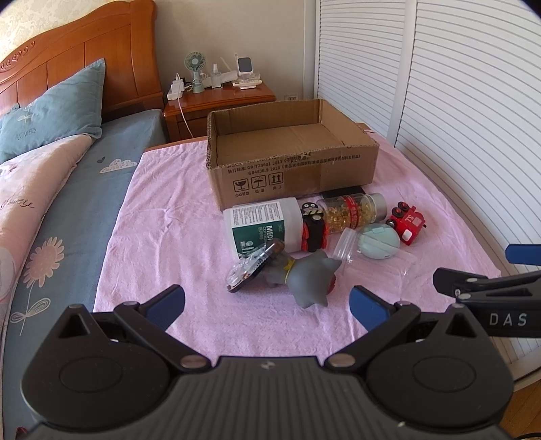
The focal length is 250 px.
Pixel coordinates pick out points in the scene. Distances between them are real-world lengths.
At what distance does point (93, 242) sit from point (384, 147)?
66.3 cm

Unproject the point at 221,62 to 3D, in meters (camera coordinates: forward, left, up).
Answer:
(1.130, 0.239, 0.880)

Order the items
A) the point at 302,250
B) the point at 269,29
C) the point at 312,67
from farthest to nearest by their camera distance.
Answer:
the point at 312,67
the point at 269,29
the point at 302,250

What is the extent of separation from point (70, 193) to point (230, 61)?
1044mm

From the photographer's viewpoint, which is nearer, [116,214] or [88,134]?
[116,214]

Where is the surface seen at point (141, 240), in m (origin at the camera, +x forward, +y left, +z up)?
(0.334, 0.181, -0.019)

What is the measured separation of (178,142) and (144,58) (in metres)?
0.741

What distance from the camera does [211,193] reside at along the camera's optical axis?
1.309 feet

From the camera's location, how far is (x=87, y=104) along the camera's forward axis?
76.4 centimetres

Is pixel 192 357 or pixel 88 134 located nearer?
pixel 192 357

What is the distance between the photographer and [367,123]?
2.989 ft

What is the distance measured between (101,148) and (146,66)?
18.15 inches

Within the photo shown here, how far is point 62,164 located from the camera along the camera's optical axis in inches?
23.62

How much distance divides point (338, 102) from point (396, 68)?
0.491 metres

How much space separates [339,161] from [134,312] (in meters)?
0.327

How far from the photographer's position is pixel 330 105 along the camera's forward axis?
1.531 ft

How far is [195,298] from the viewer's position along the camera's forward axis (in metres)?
0.268

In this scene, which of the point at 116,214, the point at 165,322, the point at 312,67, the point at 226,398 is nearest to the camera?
the point at 226,398

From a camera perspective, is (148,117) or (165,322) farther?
(148,117)

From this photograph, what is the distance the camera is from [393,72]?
2.121ft

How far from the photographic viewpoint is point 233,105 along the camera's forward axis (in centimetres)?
94.8

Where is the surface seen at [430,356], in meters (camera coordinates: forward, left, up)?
(0.053, -0.046, -0.036)

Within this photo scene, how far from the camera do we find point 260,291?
27.3cm
